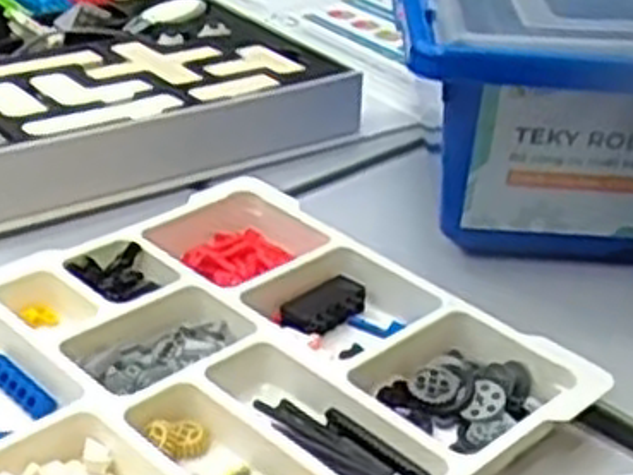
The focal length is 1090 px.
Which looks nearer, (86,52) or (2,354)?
(2,354)

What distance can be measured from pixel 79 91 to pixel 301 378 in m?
0.32

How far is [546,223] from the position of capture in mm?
638

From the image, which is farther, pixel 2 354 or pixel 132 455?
pixel 2 354

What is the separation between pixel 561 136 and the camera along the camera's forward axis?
607mm

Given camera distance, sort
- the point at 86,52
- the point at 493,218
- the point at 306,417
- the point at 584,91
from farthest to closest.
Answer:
the point at 86,52, the point at 493,218, the point at 584,91, the point at 306,417

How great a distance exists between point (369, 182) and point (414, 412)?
0.27 m

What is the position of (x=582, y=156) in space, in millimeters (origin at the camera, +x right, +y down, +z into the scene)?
(152, -46, 616)

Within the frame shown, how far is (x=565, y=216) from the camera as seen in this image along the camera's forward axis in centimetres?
63.6

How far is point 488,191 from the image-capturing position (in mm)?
623

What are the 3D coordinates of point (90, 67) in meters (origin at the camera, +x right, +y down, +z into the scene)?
(-0.162, -0.122, 0.784)

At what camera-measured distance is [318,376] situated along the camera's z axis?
0.51 meters

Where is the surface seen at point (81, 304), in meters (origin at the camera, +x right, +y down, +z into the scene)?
(-0.121, 0.034, 0.562)

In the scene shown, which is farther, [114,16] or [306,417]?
[114,16]

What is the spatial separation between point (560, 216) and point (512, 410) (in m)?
0.16

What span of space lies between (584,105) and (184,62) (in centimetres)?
31.1

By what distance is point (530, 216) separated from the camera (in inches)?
24.94

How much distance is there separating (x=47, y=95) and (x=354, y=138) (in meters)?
0.22

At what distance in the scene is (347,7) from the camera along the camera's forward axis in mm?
1043

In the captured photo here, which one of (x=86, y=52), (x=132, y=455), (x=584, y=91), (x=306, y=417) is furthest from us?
(x=86, y=52)

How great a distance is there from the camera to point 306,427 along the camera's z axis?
1.677 ft

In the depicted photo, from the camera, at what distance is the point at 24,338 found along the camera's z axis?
1.722ft

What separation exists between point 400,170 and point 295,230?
15.0 centimetres
